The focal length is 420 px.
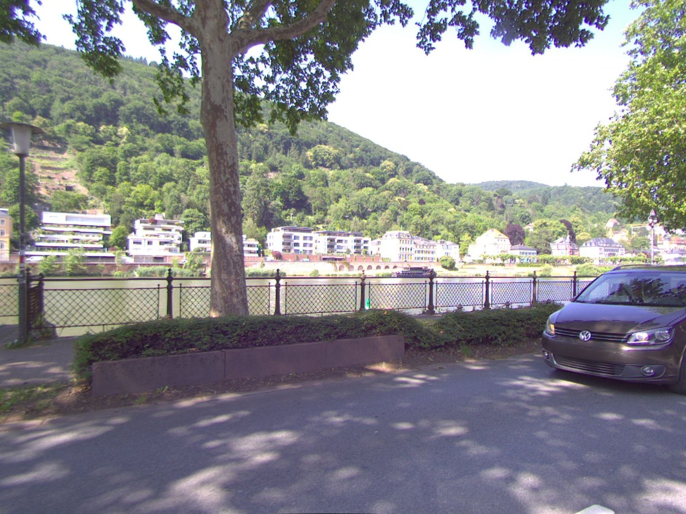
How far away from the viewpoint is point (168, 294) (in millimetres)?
8973

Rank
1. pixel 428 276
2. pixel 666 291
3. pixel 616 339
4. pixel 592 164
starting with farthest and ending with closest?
pixel 592 164 > pixel 428 276 > pixel 666 291 > pixel 616 339

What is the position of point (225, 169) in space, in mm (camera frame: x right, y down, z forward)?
(-2071, -1474, 7354)

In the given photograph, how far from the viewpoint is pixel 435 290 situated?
13.1 m

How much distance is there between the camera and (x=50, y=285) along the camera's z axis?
25.7 feet

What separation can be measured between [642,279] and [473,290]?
6670 millimetres

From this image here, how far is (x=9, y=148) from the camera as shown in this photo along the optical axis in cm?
709

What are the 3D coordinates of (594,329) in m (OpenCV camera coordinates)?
(3.46, 0.96, 5.92)

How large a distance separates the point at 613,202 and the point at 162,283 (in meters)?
32.1

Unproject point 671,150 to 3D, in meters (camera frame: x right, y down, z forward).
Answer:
(16.14, -5.03, 21.28)

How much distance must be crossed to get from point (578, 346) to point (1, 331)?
33.6ft

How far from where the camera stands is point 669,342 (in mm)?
5411

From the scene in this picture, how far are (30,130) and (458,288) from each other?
38.3ft

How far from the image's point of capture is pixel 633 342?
547 cm

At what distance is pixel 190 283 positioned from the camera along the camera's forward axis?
915 cm

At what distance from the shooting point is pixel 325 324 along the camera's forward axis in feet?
20.8

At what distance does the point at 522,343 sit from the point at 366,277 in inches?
174

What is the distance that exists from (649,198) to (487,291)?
20.8 meters

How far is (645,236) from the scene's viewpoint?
62.2ft

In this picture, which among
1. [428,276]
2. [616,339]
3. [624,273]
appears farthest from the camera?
[428,276]

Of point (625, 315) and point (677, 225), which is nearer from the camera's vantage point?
point (625, 315)

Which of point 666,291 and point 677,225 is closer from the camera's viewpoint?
point 666,291

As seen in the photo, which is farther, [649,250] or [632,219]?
[632,219]
